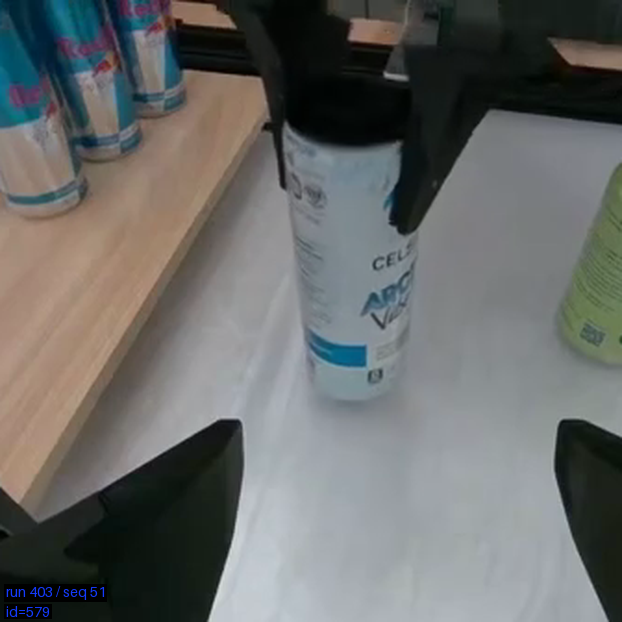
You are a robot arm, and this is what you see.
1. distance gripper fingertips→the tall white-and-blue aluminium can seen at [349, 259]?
0.156 m.
